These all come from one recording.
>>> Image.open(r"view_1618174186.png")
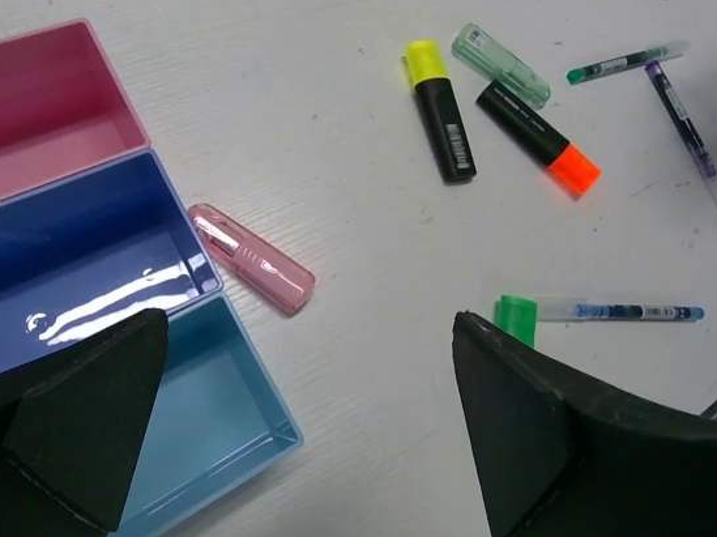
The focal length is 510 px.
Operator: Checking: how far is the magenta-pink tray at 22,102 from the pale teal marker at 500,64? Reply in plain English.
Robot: Just about 0.322 m.
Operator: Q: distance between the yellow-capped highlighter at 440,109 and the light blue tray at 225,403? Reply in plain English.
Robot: Somewhere around 0.240 m.
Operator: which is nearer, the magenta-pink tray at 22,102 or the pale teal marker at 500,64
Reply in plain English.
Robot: The magenta-pink tray, it seems.
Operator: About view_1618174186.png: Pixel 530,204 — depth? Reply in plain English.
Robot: I'd say 0.378 m.
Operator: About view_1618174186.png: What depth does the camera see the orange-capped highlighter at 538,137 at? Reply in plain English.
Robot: Maybe 0.380 m.
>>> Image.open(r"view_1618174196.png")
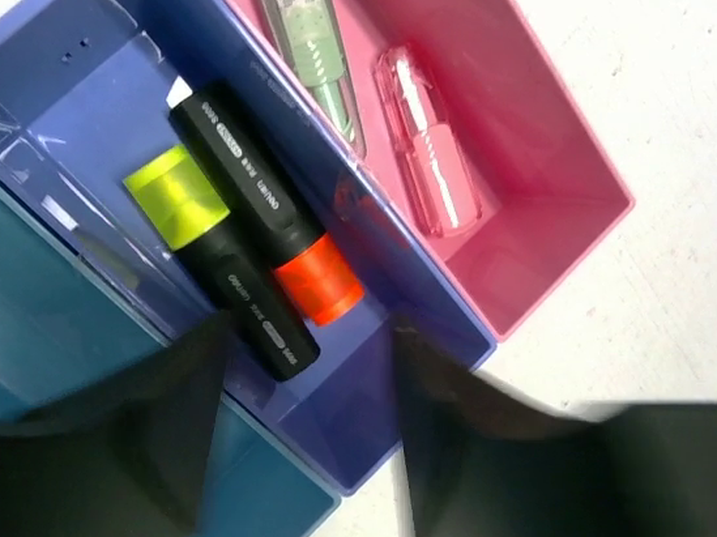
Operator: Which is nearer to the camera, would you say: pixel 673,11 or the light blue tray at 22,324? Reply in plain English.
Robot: The light blue tray at 22,324 sits closer.
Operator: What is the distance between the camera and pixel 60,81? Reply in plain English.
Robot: Close to 0.165 m.
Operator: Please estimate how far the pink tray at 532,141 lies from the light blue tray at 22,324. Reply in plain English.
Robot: Around 0.216 m.
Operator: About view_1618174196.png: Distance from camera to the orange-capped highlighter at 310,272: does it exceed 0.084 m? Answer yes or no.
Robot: Yes
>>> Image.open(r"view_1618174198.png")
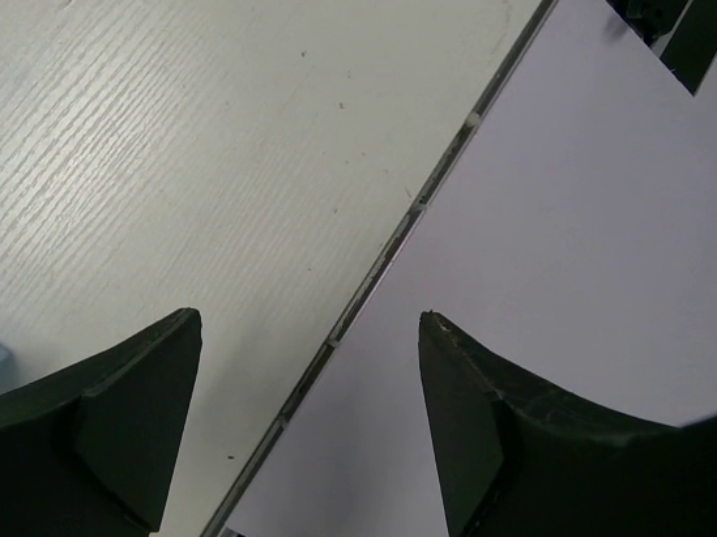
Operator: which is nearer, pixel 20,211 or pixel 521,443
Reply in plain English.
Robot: Pixel 521,443 is in front.
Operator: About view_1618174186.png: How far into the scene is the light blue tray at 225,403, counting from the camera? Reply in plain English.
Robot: Around 0.273 m.
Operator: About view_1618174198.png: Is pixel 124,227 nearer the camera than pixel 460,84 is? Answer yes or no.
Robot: Yes
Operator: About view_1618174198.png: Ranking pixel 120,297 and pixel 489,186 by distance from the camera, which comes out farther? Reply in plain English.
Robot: pixel 489,186
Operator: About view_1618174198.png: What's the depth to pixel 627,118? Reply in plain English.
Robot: It's about 0.357 m away.
